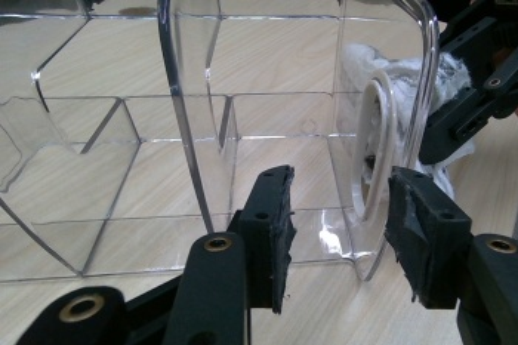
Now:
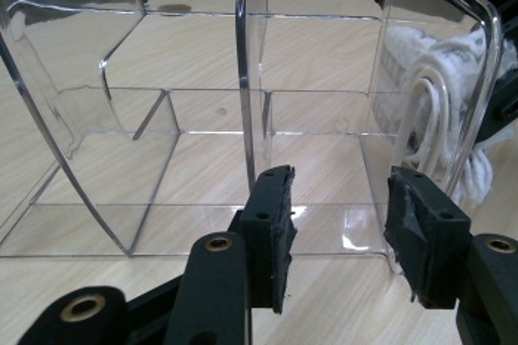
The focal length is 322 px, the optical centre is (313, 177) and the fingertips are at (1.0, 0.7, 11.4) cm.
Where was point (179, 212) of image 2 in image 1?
[139, 226]
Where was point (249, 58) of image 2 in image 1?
[181, 65]
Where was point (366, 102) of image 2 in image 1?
[331, 103]
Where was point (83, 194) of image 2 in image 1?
[15, 217]
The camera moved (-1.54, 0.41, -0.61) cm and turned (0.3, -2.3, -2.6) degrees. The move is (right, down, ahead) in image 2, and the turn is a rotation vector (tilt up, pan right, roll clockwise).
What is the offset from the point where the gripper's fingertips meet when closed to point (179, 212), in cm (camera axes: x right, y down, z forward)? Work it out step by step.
In image 1: (139, 226)
Lens distortion: small
With the camera's turn undone = (139, 226) rotated by (-0.3, 2.3, 2.6) degrees = (153, 219)
Parallax in x = 153 − 179 = -26 px
Pixels from centre = 153 − 313 = -160 px
Depth = (focal length × move right − pixels from centre × move ahead) / parallax = (322 × (-1.54) − (-160) × (-0.61)) / (-26) = (-495.88 − 97.6) / (-26) = -593.48 / (-26) = 22.8 cm
Right of the camera = (x − centre x) × depth / focal length = (179 − 313) × 22.8 / 322 = -9.5 cm
Down from the camera = (y − centre y) × depth / focal length = (212 − 177) × 22.8 / 322 = 2.5 cm
From the fingertips = (right, down, depth) − fingertips = (-9.5, 2.5, 22.8) − (1.0, 0.7, 11.4) = (-10.5, 1.8, 11.4) cm
Between the fingers? no
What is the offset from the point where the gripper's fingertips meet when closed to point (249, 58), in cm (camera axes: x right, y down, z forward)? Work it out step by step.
In image 1: (181, 65)
Lens distortion: small
With the camera's turn undone = (181, 65) rotated by (-0.3, 2.3, 2.6) degrees = (201, 63)
Parallax in x = 201 − 249 = -48 px
Pixels from centre = 201 − 313 = -112 px
Depth = (focal length × move right − pixels from centre × move ahead) / parallax = (322 × (-1.54) − (-112) × (-0.61)) / (-48) = (-495.88 − 68.32) / (-48) = -564.2 / (-48) = 11.8 cm
Right of the camera = (x − centre x) × depth / focal length = (249 − 313) × 11.8 / 322 = -2.3 cm
Down from the camera = (y − centre y) × depth / focal length = (58 − 177) × 11.8 / 322 = -4.4 cm
From the fingertips = (right, down, depth) − fingertips = (-2.3, -4.4, 11.8) − (1.0, 0.7, 11.4) = (-3.3, -5.1, 0.4) cm
Between the fingers? no
